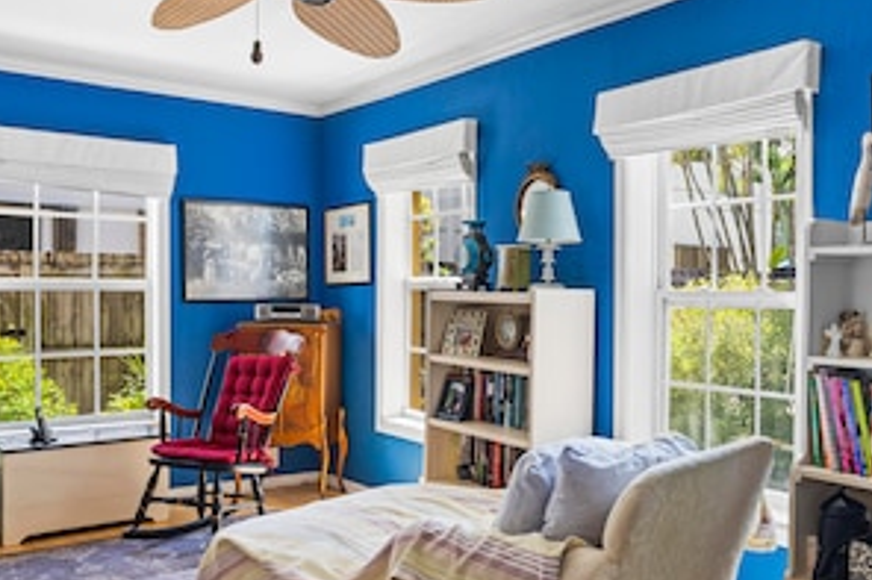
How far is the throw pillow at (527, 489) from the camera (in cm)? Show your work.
Edges: (542, 446), (516, 534)
Actual span ≈ 25.0 cm
Span in pixels = √((542 - 516)² + (534 - 446)²) = 92 px
Focal length ≈ 910 px
Depth = focal length × actual span / span in pixels = 910 × 25.0 / 92 = 247.3 cm
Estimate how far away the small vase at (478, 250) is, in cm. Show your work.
Edges: (480, 219), (476, 290)
Actual span ≈ 33.4 cm
Span in pixels = √((480 - 476)² + (290 - 219)²) = 71 px
Depth = focal length × actual span / span in pixels = 910 × 33.4 / 71 = 428.1 cm
